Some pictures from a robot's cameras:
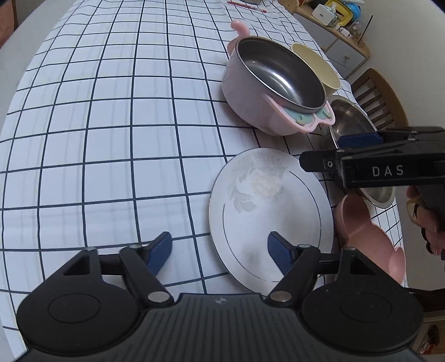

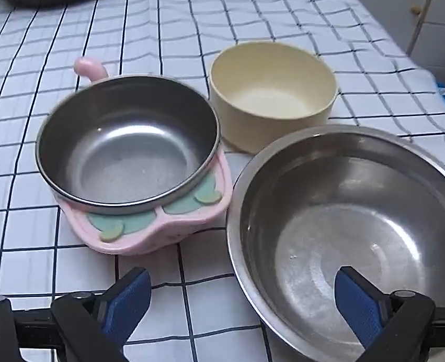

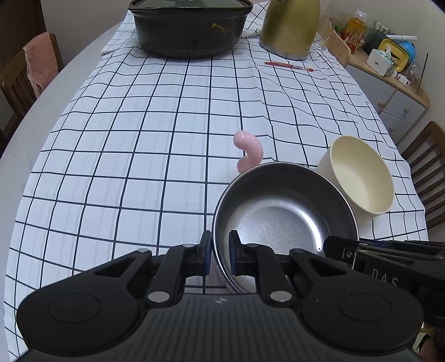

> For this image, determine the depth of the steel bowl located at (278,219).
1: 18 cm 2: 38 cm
1: 18 cm
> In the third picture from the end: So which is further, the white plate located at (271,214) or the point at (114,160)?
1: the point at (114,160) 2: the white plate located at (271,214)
2: the white plate located at (271,214)
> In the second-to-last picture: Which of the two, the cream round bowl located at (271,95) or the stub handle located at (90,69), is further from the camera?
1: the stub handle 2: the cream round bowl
2: the cream round bowl
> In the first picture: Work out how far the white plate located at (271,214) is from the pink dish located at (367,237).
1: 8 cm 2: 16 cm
2: 16 cm
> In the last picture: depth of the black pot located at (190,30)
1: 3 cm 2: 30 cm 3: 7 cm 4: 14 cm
2: 30 cm
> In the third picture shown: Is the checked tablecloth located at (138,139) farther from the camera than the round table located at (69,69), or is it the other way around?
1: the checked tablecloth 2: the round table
2: the round table
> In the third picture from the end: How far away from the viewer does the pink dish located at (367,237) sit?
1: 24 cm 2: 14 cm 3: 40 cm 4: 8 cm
1: 24 cm
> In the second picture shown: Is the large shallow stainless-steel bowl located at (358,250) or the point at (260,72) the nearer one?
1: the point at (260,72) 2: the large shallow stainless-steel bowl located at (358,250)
2: the large shallow stainless-steel bowl located at (358,250)
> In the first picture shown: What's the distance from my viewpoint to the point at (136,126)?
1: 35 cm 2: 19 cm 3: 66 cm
2: 19 cm
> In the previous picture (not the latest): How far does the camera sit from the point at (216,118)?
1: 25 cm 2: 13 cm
1: 25 cm
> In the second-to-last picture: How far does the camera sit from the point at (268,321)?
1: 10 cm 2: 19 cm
2: 19 cm
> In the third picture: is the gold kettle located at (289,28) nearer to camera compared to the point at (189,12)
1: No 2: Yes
1: No
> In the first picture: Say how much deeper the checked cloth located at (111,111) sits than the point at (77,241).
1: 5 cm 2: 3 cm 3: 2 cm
1: 5 cm
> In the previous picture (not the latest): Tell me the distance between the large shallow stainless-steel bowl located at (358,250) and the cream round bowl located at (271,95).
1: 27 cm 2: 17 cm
2: 17 cm
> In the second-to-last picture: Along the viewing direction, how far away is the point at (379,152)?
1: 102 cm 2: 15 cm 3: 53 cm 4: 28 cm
4: 28 cm
